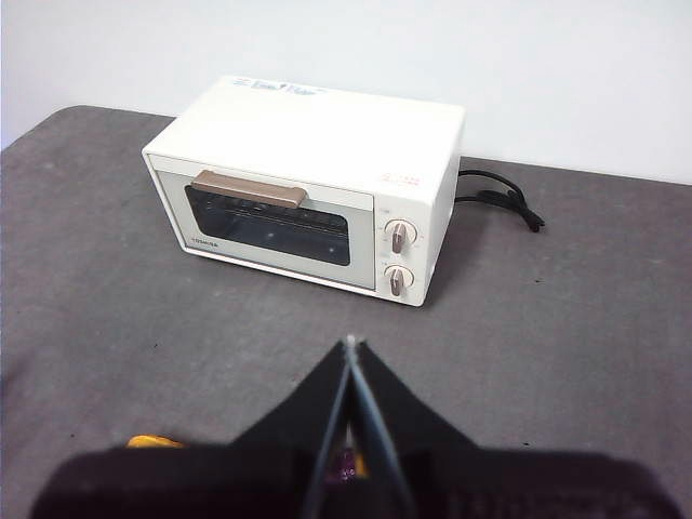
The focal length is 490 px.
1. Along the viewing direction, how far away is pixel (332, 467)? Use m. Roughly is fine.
~0.10 m
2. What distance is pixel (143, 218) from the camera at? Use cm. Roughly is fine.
~81 cm
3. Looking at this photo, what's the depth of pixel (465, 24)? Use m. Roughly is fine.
~0.75 m
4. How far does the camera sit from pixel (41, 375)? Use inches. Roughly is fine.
~24 in
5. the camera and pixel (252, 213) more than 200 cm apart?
Nope
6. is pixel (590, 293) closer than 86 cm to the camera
Yep
